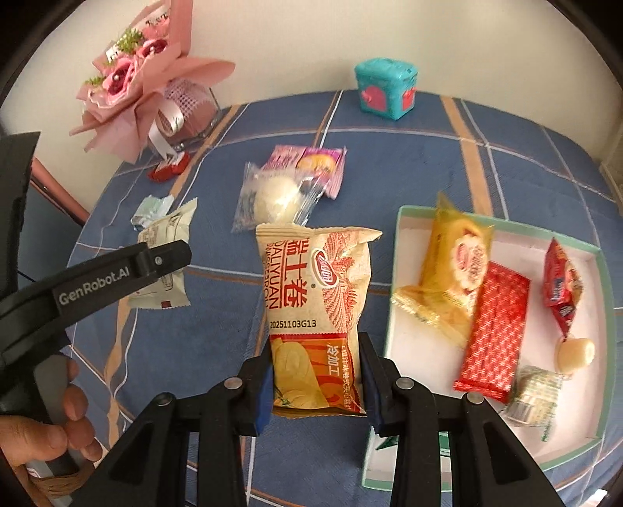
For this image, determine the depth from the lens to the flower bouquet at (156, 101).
20.4 centimetres

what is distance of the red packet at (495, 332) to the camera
15.3 centimetres

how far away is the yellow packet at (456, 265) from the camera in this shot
14.6 centimetres

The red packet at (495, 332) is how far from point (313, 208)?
21.4 centimetres

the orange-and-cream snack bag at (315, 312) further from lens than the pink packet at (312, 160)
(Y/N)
N

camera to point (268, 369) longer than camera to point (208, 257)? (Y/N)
N

